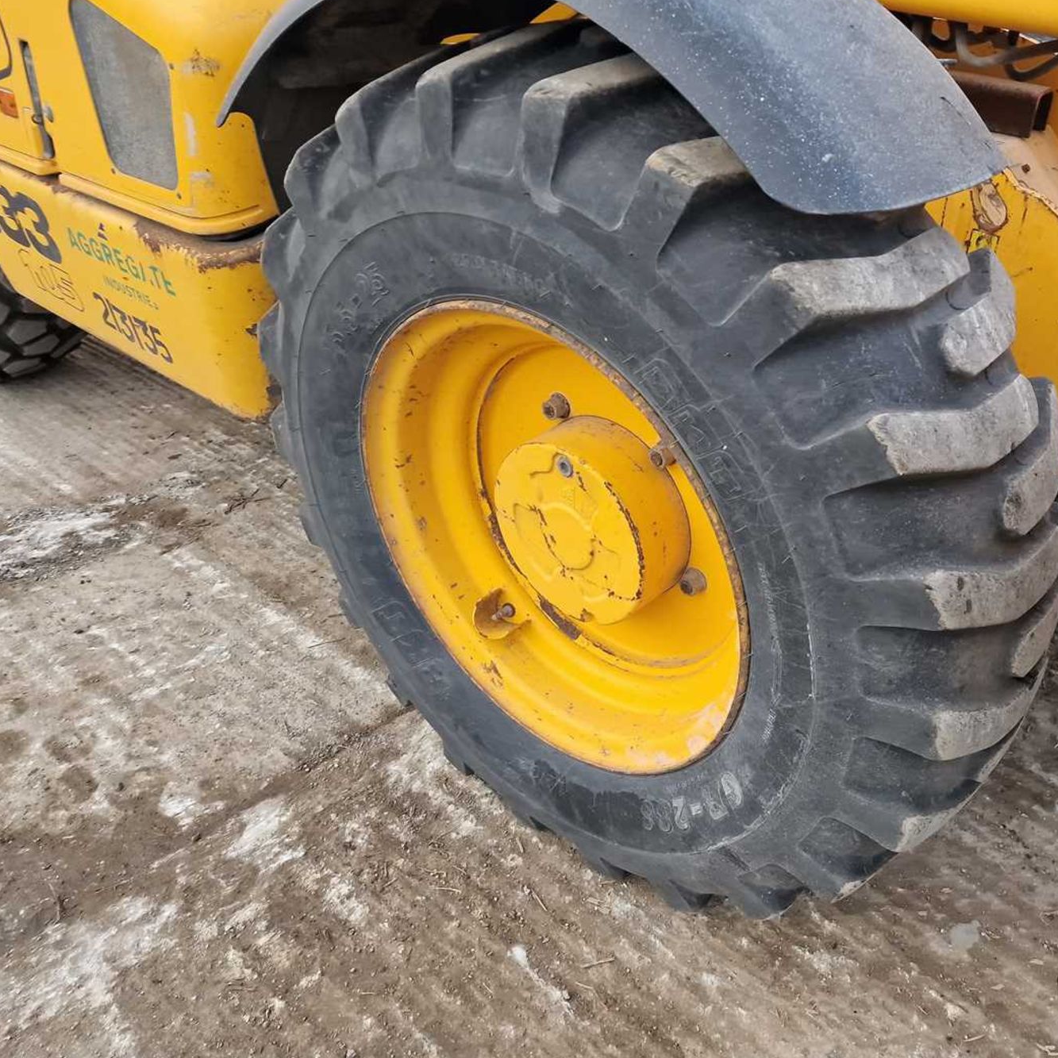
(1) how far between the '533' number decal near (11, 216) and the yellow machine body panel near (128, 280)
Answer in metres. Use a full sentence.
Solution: Measured in 3D, the distance from the '533' number decal near (11, 216) to the yellow machine body panel near (128, 280) is 0.50 metres.
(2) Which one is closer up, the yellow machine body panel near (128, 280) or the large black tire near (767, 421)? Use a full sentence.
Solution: Between the yellow machine body panel near (128, 280) and the large black tire near (767, 421), the one that comes first in depth is the large black tire.
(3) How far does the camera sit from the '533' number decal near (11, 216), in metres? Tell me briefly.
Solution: The depth of the '533' number decal near (11, 216) is 3.05 metres.
